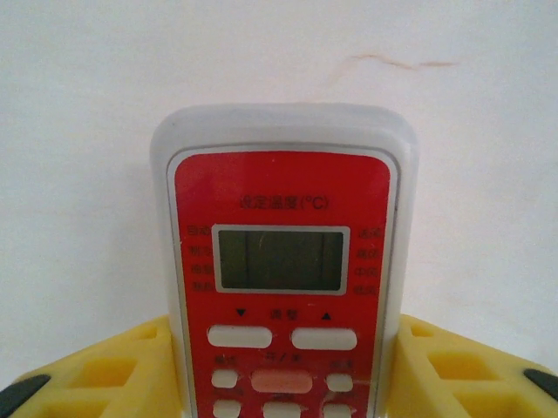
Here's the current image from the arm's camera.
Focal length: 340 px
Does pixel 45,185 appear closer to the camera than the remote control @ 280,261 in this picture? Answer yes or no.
No.
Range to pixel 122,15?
5.9 inches.
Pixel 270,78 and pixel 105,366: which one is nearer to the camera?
Pixel 105,366.
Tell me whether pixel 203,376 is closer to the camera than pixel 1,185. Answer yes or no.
Yes.
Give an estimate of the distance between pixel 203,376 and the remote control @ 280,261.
1.4 inches.
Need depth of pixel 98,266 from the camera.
6.1 inches.
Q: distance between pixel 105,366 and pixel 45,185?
4.2 inches.
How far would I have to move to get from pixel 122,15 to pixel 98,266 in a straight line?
4.4 inches.
